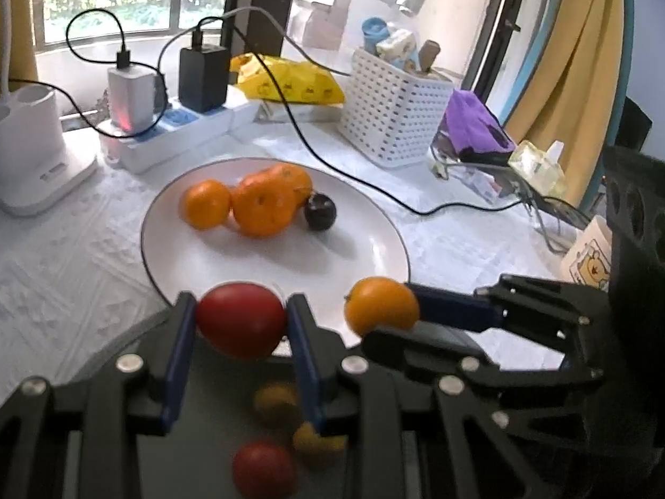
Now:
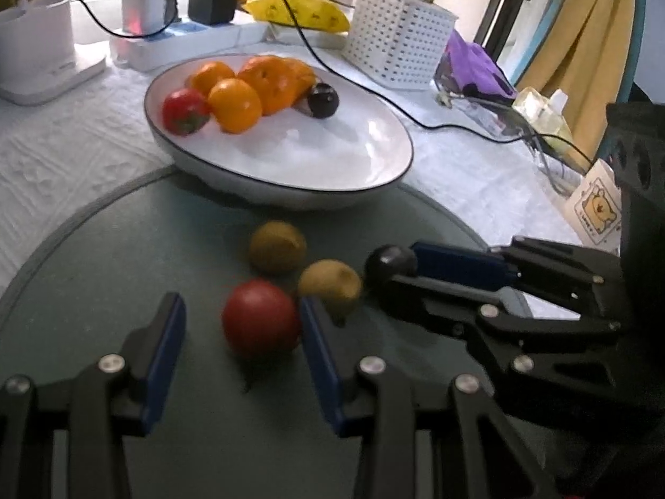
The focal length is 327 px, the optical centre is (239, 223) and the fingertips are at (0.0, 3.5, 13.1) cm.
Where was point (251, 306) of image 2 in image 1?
[256, 460]
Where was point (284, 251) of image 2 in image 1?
[283, 409]
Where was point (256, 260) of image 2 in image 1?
[258, 414]
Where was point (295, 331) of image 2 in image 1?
[292, 482]
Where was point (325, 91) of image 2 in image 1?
[323, 206]
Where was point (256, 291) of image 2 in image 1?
[260, 448]
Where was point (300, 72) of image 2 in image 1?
[296, 181]
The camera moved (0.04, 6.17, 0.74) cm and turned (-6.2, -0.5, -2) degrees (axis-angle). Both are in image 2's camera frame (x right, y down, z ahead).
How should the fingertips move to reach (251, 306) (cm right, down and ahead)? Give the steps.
In image 1: (256, 460)
Lens distortion: too large to triangulate
Depth by eye ≈ 11.1 cm
Right of the camera = (x - centre x) * depth / focal length = (251 - 239) * 11.1 / 327 = 0.4 cm
Down from the camera = (y - centre y) * depth / focal length = (306 - 223) * 11.1 / 327 = 2.8 cm
Offset = (right, down, depth) - fingertips = (0.4, 2.8, 11.1) - (0.0, 3.5, 13.1) = (0.4, -0.7, -2.0) cm
Between the fingers? maybe
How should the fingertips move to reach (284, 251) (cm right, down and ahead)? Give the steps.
In image 1: (283, 409)
Lens distortion: too large to triangulate
Depth by eye ≈ 13.6 cm
Right of the camera = (x - centre x) * depth / focal length = (284 - 239) * 13.6 / 327 = 1.9 cm
Down from the camera = (y - centre y) * depth / focal length = (251 - 223) * 13.6 / 327 = 1.2 cm
Offset = (right, down, depth) - fingertips = (1.9, 1.2, 13.6) - (0.0, 3.5, 13.1) = (1.9, -2.3, 0.5) cm
Between the fingers? no
